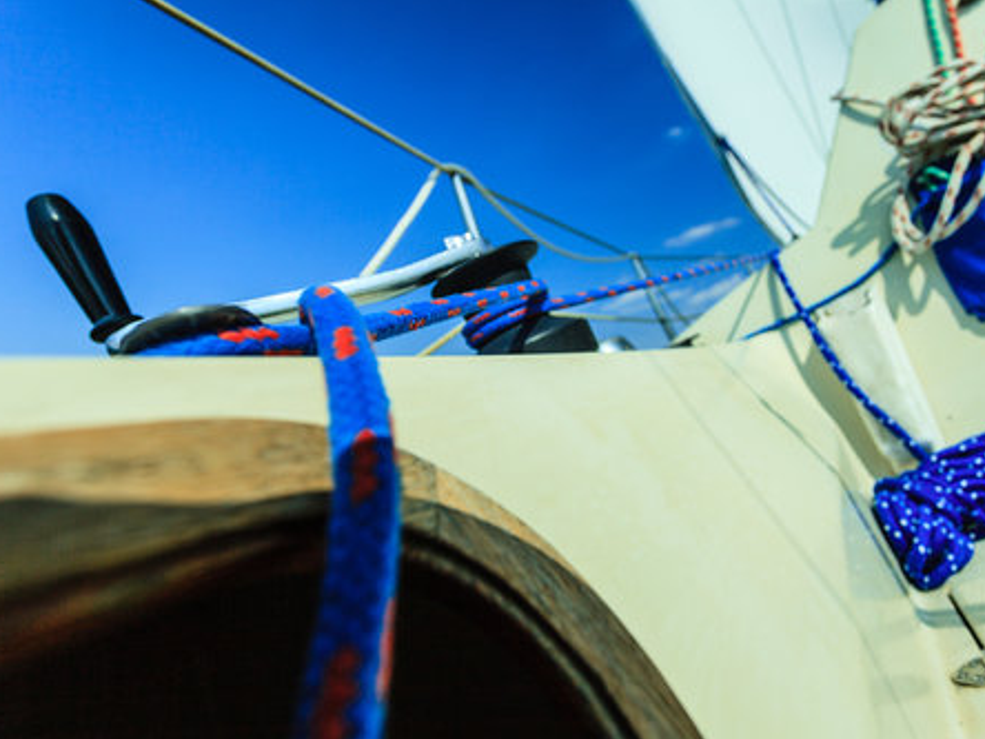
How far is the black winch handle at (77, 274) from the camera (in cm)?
41.5
